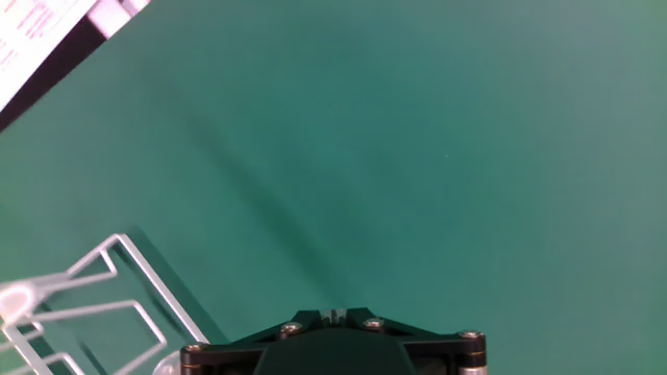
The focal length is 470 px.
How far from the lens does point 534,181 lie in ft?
1.360

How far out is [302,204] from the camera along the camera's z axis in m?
0.419

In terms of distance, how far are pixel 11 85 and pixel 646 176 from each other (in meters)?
0.573

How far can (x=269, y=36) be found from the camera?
42.5 centimetres

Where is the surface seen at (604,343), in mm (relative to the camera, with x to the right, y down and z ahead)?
(231, 129, 408)

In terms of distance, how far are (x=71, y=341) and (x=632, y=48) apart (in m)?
0.560

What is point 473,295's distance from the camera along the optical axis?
16.22 inches

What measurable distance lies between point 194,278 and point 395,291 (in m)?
0.178

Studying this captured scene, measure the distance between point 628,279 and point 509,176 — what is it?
0.136 metres

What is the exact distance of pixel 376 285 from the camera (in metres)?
0.414

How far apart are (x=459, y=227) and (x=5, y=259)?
16.00 inches

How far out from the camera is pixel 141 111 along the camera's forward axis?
425mm

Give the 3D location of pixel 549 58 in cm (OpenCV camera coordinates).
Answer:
(18.8, -12.0, 41.8)

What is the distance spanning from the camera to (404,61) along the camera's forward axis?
42.1cm

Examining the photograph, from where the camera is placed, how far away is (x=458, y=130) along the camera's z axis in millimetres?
418

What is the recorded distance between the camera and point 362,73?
0.422 meters

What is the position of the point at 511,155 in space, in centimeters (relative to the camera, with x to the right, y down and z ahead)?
(15.3, -3.4, 41.6)

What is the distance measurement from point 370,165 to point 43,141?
29.6cm
